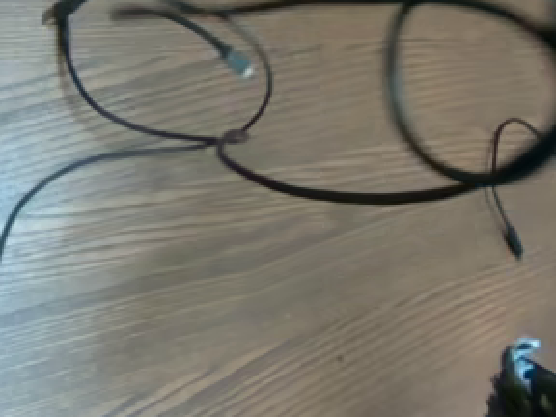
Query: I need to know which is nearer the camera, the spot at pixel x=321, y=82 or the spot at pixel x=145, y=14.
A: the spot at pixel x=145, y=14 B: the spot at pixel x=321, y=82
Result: A
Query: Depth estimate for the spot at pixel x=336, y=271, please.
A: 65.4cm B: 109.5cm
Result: A
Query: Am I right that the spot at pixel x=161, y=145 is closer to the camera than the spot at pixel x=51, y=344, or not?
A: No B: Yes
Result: A
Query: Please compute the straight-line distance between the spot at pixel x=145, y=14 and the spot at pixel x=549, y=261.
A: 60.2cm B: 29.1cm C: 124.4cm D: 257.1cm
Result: A
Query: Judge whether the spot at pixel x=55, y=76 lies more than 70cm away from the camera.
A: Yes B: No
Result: B
